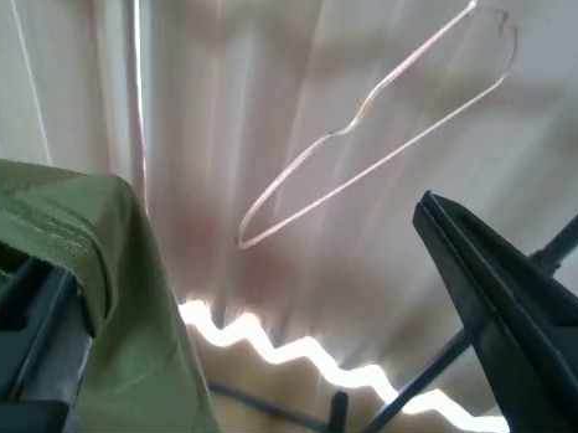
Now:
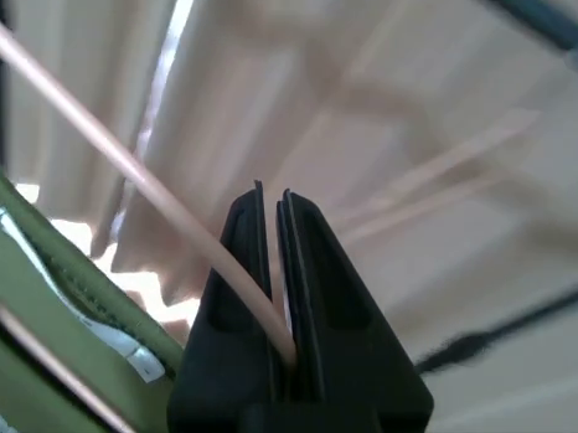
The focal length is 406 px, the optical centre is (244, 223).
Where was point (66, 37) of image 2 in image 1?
[52, 97]
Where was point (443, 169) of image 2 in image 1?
[446, 98]
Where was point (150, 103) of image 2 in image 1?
[143, 132]
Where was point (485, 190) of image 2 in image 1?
[500, 105]
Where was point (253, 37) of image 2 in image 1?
[213, 33]
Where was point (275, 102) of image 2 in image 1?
[256, 89]
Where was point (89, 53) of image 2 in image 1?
[75, 104]
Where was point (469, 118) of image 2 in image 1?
[454, 34]
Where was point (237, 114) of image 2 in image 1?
[224, 114]
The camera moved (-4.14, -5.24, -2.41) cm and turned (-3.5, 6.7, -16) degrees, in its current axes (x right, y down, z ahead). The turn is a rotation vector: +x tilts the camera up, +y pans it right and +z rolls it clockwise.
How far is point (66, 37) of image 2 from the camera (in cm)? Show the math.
In image 1: (52, 97)
Lens distortion: small
Corrected for the turn = (52, 97) rotated by (3.5, -6.7, 16) degrees = (36, 1)
Shift in y = 1 - 37 = -36 px
Pixels from centre = 1 - 223 = -222 px
Depth = (focal length * move down - pixels from centre * move ahead) / shift = (406 * (-5.24) - (-222) * (-2.41)) / (-36) = (-2127.44 - 535.02) / (-36) = -2662.46 / (-36) = 74.0 cm
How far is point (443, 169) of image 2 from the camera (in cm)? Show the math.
In image 1: (446, 98)
Lens distortion: small
Corrected for the turn = (446, 98) rotated by (3.5, -6.7, 16) degrees = (421, 131)
Shift in y = 131 - 169 = -38 px
Pixels from centre = 131 - 223 = -92 px
Depth = (focal length * move down - pixels from centre * move ahead) / shift = (406 * (-5.24) - (-92) * (-2.41)) / (-38) = (-2127.44 - 221.72) / (-38) = -2349.16 / (-38) = 61.8 cm
